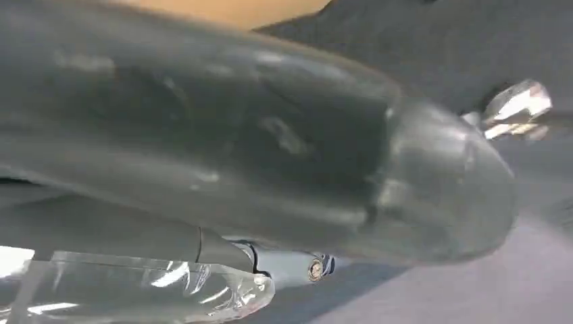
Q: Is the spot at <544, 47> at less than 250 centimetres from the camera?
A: Yep
